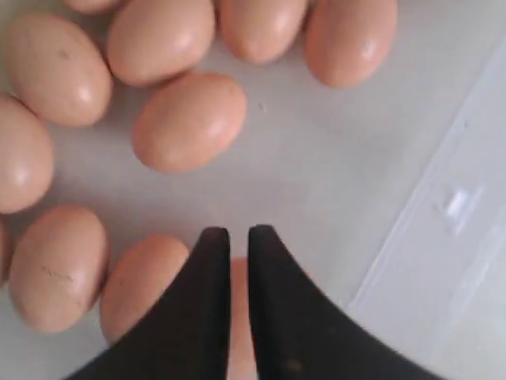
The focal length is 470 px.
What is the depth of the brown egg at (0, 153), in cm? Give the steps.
Actual size ≈ 5.2 cm
Opposite edges: (0, 94), (0, 212)
Apparent size = 212 - 94 = 118 px
Distance = focal length · actual size / apparent size = 470 · 5.2 / 118 = 20.7 cm
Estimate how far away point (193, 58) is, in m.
0.215
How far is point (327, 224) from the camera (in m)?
0.259
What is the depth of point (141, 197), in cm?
25.1
